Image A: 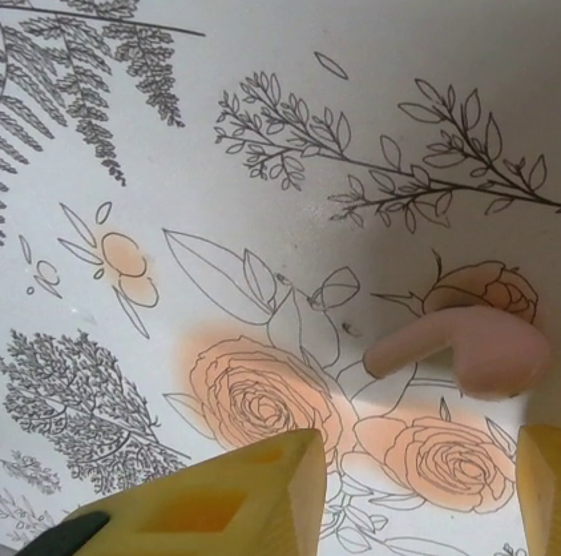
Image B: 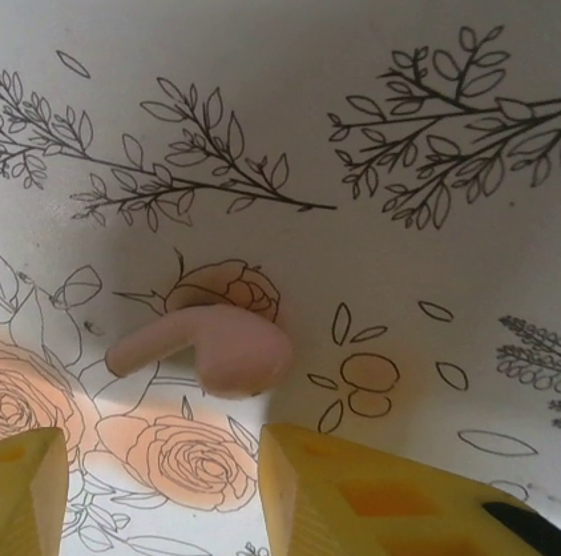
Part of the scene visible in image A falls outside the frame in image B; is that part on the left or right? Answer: Left.
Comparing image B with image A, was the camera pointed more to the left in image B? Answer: No.
